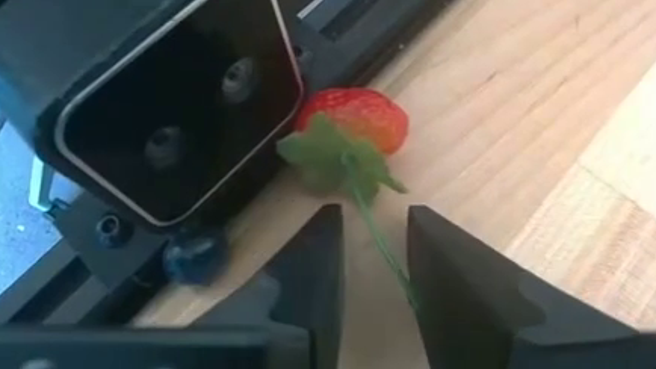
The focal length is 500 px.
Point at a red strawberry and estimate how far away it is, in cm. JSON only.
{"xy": [363, 112], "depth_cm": 10.5}
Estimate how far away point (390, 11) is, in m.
0.13
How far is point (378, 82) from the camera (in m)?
0.13
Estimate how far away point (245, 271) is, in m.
0.11
